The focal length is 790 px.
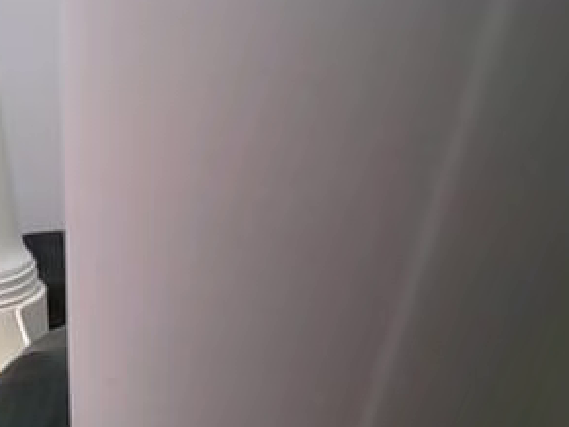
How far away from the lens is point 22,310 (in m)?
0.407

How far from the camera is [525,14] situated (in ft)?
0.145

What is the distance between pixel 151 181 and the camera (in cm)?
5.3

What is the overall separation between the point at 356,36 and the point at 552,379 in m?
0.026

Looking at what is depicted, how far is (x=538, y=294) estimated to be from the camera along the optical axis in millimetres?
50

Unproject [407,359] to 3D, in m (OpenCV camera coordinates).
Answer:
(0.008, 0.009, 0.052)

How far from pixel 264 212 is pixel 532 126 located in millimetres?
16

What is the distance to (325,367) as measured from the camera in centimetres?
5.3

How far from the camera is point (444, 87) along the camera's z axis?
46 mm

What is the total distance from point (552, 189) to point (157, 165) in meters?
0.024

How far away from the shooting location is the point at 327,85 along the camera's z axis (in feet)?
0.152

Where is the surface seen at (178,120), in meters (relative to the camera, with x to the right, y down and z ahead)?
(-0.007, -0.006, 0.050)

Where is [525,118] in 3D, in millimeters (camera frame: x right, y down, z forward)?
(13, -5, 46)

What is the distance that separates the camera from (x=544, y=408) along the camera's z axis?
0.054 metres

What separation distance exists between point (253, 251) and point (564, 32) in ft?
0.070

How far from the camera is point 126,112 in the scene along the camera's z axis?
0.053m
